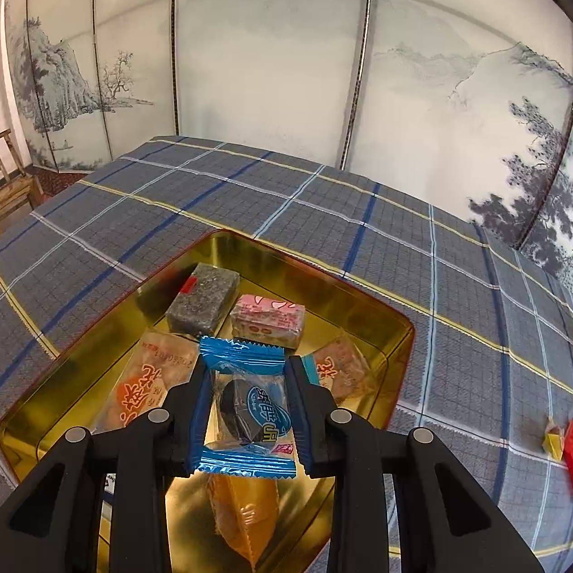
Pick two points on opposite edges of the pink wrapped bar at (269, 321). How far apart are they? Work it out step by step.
Physical size ≈ 5.1 cm
Opposite edges: (229, 313), (302, 328)
Apparent size = √((302 - 229)² + (328 - 313)²) = 75 px
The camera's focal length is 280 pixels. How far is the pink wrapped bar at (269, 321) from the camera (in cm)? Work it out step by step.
Distance from the camera = focal length × physical size / apparent size = 280 × 5.1 / 75 = 19.0 cm
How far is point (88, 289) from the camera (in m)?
0.24
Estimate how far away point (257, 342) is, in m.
0.21
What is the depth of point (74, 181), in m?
1.25
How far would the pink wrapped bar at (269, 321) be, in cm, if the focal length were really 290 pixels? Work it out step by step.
Distance from the camera = focal length × physical size / apparent size = 290 × 5.1 / 75 = 19.7 cm
